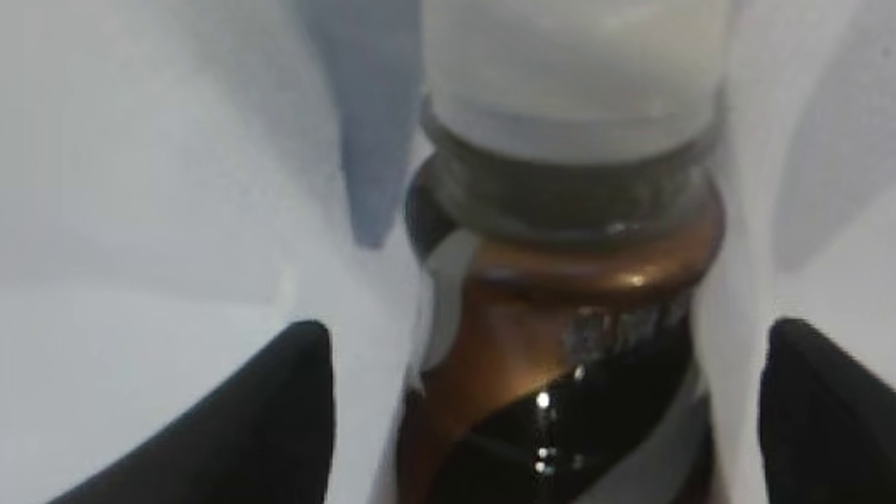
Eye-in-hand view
Query: How far off is the white cap from the fingertips in each gripper direction in cm?
Result: right: 0.2; up: 5.6; back: 2.6
Query: Does the glossy brown coffee bottle lie closer than 1.4 cm to the tips of the claw?
Result: no
